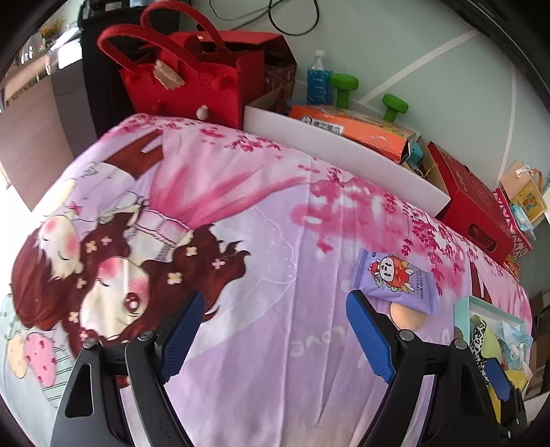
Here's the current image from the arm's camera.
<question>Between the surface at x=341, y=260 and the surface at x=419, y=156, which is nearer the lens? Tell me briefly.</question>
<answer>The surface at x=341, y=260, by the look of it.</answer>
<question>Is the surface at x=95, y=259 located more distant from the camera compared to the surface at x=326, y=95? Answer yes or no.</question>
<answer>no</answer>
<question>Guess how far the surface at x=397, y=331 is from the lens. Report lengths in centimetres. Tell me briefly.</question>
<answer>Around 7.3 centimeters.</answer>
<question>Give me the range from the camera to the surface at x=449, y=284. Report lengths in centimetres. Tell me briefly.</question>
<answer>Roughly 22.3 centimeters.</answer>
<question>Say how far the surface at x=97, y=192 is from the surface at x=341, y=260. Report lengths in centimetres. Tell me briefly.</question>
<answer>Somewhere around 30.1 centimeters.</answer>
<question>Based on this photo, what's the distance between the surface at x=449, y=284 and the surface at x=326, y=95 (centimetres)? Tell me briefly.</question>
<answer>Just about 51.6 centimeters.</answer>
